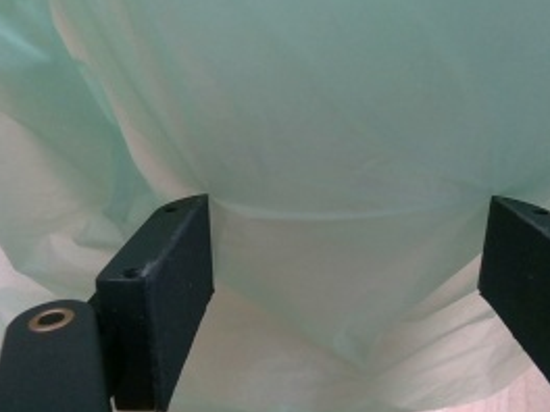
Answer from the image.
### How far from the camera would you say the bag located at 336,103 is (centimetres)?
8.7 centimetres.

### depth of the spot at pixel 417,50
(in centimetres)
8.0 centimetres.

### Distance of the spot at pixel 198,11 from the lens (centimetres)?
8.0 centimetres.

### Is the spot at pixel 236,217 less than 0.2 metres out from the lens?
Yes.

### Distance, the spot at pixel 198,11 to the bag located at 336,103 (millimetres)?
30 millimetres.

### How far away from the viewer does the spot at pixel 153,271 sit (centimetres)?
7.1 centimetres.

